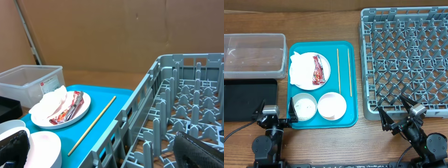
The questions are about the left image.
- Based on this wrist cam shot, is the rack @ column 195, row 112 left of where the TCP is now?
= No
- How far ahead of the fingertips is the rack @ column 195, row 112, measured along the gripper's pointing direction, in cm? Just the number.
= 19.9
